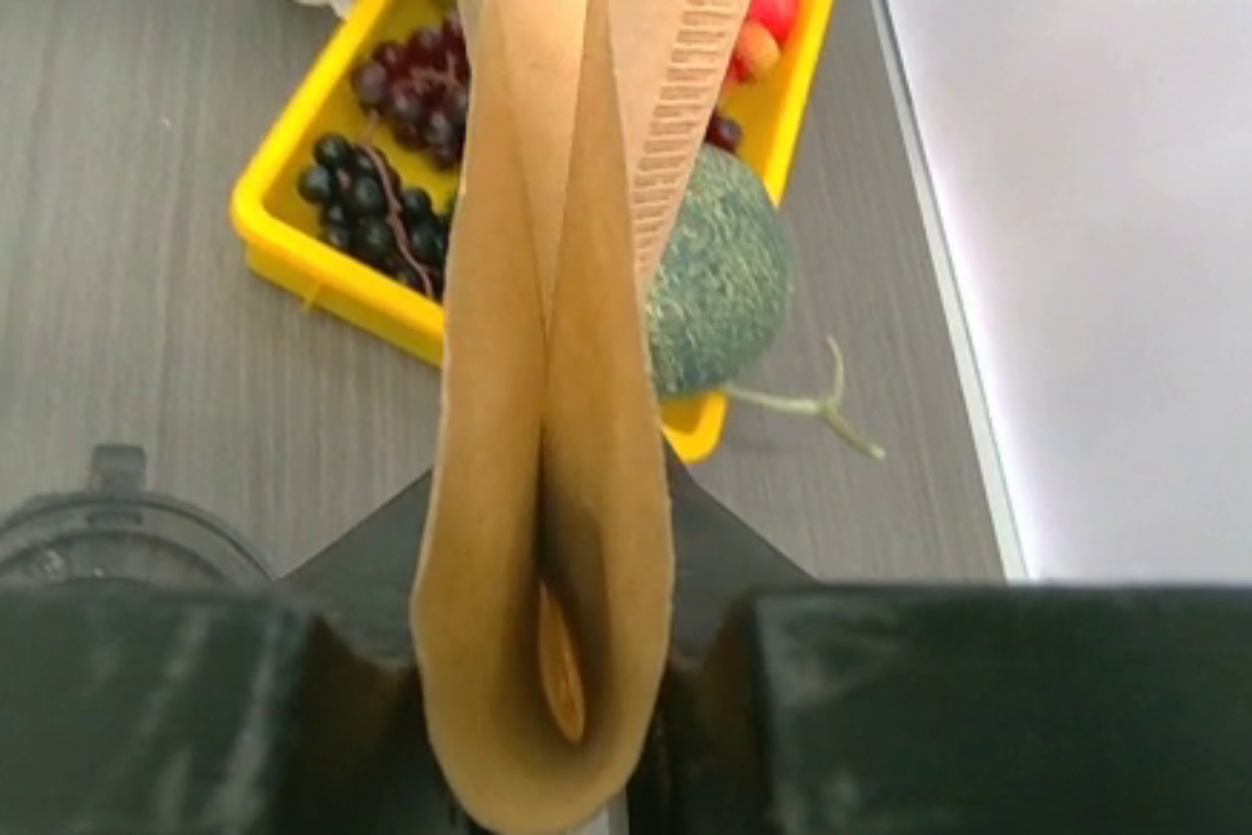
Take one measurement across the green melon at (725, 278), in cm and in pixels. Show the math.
Actual size ≈ 9.8 cm
Endpoints: (687, 394), (758, 180)
Size in the image = √((758 - 687)² + (394 - 180)²) = 225 px
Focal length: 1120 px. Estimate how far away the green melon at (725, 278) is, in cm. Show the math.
Distance from the camera = focal length · actual size / size in the image = 1120 · 9.8 / 225 = 48.8 cm
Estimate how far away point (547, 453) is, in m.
0.077
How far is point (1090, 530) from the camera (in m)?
0.640
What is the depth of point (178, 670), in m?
0.033
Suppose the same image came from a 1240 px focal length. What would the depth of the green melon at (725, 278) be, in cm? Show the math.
Distance from the camera = focal length · actual size / size in the image = 1240 · 9.8 / 225 = 54.0 cm
